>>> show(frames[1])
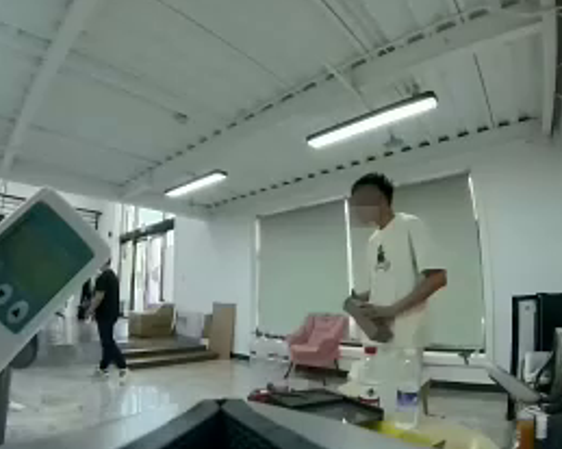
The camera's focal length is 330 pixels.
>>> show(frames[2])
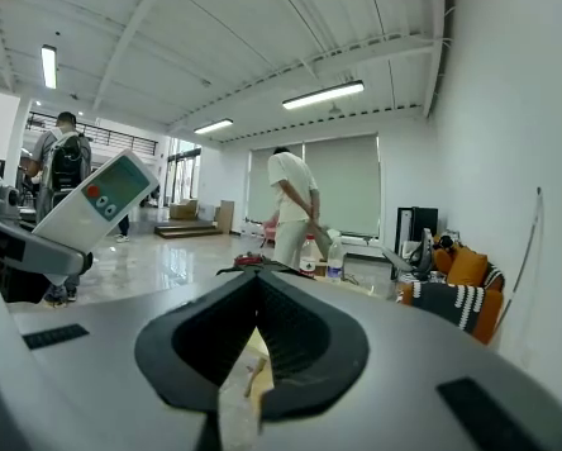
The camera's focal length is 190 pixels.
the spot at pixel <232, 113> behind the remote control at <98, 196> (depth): 3.39m
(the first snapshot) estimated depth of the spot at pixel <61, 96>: 2.59m
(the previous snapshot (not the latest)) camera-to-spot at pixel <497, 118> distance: 3.47m
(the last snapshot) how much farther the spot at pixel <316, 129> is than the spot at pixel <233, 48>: 2.43m
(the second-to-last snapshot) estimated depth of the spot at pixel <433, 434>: 0.75m
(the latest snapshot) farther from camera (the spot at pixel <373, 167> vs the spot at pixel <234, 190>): The spot at pixel <234, 190>
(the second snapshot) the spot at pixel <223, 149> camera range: 5.37m
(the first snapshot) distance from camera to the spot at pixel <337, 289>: 4.79m
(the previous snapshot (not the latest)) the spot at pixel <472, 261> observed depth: 3.78m
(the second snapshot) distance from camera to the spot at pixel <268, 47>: 1.69m
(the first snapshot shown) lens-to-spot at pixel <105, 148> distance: 3.73m
